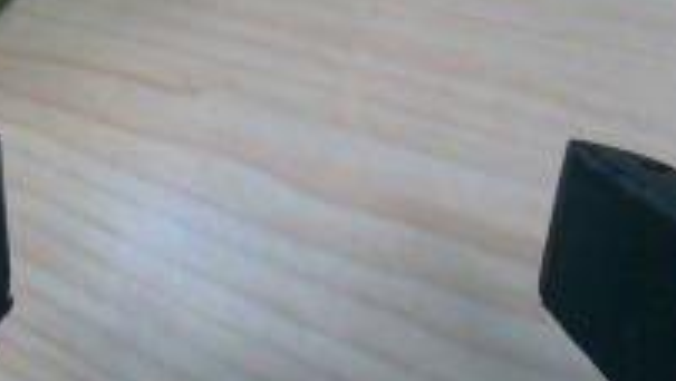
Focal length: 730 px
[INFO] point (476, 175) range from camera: 6.5 inches.
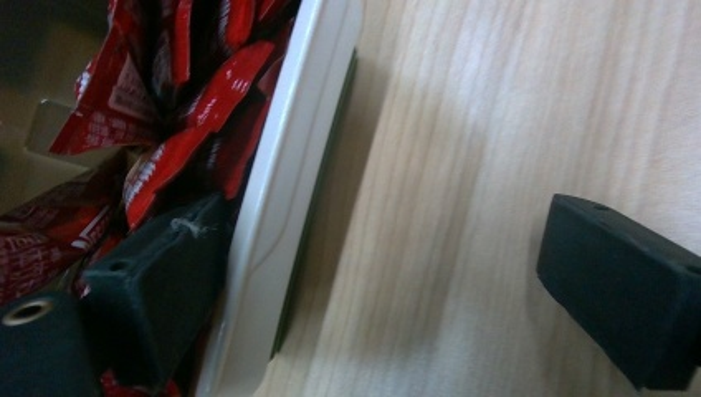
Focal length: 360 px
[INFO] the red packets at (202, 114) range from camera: 3.5 inches.
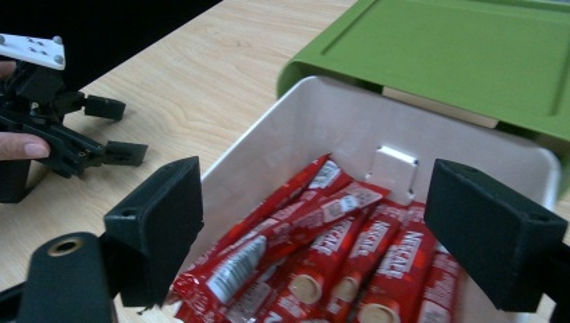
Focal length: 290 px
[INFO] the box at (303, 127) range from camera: 7.8 inches.
